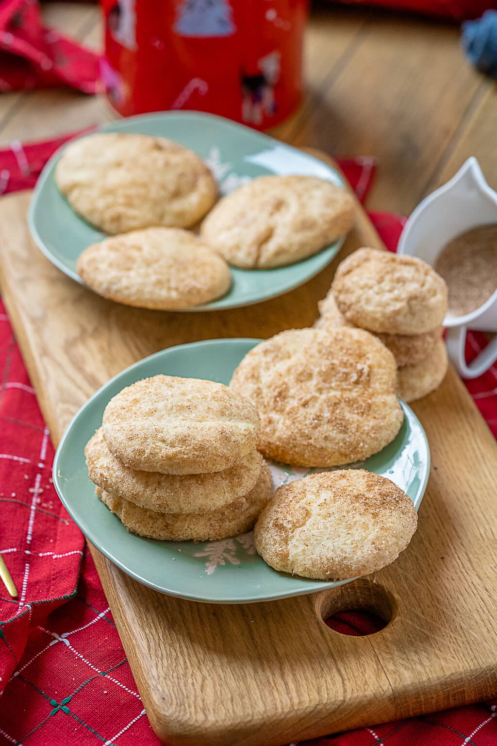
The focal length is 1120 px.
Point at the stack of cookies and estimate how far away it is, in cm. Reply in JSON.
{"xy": [180, 460], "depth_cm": 48.3}
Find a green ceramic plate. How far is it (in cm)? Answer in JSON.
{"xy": [205, 557], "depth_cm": 50.9}
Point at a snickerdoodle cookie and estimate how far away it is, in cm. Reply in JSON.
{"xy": [170, 484], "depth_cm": 49.6}
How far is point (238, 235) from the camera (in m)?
0.668
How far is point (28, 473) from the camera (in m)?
0.595
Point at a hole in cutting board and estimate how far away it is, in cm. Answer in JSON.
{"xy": [357, 607], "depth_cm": 53.7}
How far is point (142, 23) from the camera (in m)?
0.735
